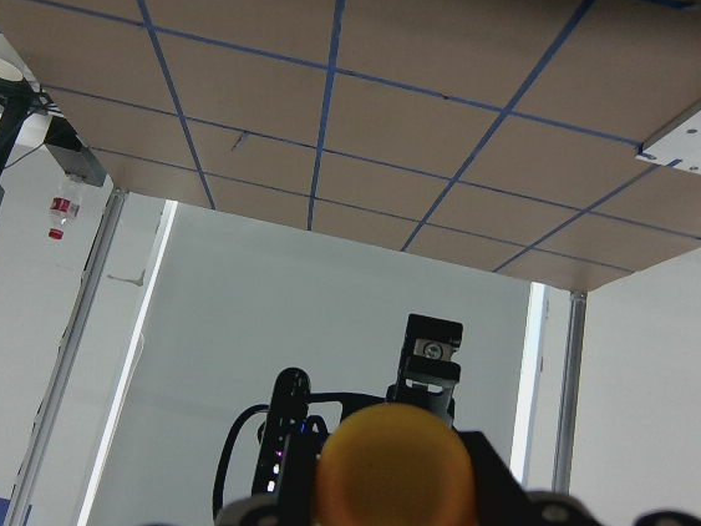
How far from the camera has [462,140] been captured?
863 mm

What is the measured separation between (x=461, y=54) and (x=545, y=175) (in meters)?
0.32

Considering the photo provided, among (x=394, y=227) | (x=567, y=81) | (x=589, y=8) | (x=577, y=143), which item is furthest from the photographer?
(x=394, y=227)

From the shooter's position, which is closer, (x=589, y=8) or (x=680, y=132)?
(x=589, y=8)

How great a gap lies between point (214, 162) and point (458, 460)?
1.06 meters

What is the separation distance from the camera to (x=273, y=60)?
0.76 metres

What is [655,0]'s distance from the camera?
0.54 metres

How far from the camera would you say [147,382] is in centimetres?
238.5

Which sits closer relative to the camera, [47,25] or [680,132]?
[680,132]

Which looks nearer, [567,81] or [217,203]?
[567,81]

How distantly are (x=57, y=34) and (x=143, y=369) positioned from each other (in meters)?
1.83

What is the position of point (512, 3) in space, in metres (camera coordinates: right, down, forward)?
(0.163, -0.262, 0.582)

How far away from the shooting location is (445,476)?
0.458ft

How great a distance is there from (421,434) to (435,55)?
0.62 m

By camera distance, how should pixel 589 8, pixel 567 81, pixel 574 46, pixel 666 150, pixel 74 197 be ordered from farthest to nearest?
1. pixel 74 197
2. pixel 666 150
3. pixel 567 81
4. pixel 574 46
5. pixel 589 8

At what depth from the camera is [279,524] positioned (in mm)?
111

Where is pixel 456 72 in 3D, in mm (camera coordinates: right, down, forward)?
(130, -233, 711)

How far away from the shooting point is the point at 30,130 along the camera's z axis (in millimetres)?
1247

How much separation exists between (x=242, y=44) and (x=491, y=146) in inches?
15.24

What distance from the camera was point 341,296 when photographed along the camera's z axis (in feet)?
8.14

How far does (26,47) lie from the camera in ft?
2.77

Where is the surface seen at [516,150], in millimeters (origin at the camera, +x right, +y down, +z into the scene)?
(246, -168, 862)

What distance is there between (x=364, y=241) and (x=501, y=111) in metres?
0.70
